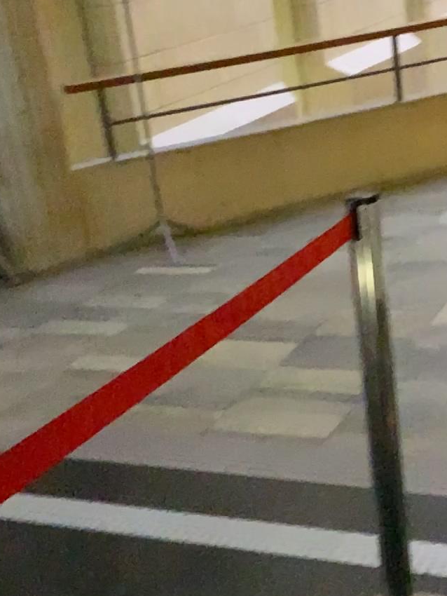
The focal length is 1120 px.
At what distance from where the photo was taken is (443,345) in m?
4.21

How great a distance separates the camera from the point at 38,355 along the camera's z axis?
15.5 feet

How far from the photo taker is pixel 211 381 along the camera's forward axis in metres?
4.25

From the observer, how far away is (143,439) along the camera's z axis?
3.70 meters

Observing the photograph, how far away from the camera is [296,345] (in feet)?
14.8

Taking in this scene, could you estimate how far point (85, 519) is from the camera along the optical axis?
327cm

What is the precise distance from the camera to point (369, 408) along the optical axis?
227 cm

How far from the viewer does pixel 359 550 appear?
293 centimetres
